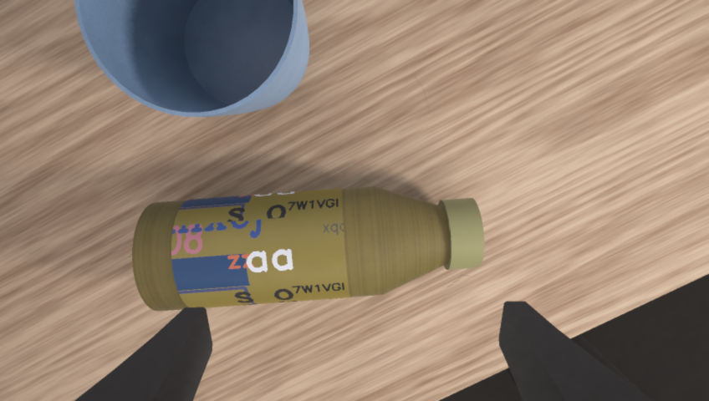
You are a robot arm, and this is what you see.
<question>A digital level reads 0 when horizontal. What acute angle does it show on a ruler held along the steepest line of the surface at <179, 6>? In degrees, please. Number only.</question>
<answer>86</answer>
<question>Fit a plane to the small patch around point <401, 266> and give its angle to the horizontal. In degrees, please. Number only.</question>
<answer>27</answer>
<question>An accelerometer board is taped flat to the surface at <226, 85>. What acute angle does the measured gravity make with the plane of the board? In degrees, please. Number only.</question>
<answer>90</answer>
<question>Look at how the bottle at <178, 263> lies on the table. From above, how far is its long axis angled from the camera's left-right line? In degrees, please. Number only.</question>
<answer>4</answer>
